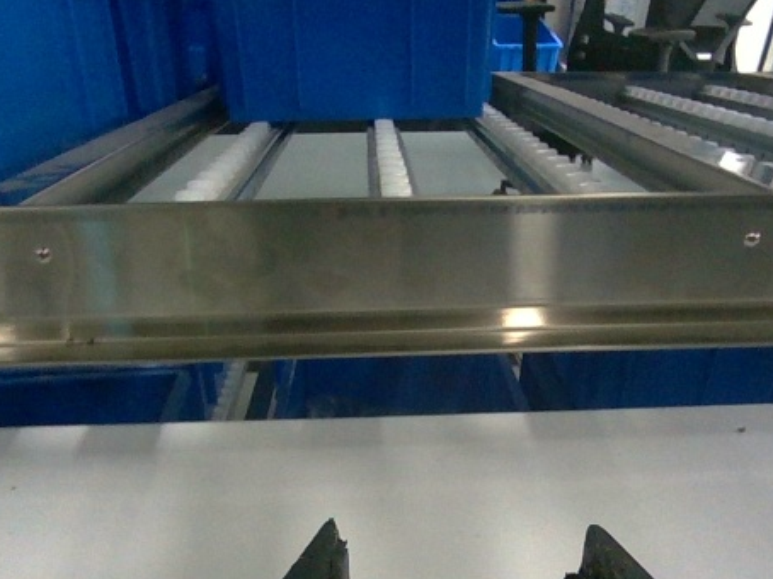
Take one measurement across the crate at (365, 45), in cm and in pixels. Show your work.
True span ≈ 31.8 cm
Edge pixels: (220, 45), (489, 45)
Span in pixels = 489 - 220 = 269 px
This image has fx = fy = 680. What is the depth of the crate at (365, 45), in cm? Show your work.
Distance from the camera = focal length * true span / span in pixels = 680 * 31.8 / 269 = 80.4 cm
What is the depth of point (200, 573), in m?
0.401
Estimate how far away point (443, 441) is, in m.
0.493
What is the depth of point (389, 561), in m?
0.409
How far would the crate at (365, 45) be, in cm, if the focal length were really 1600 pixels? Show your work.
Distance from the camera = focal length * true span / span in pixels = 1600 * 31.8 / 269 = 189.1 cm
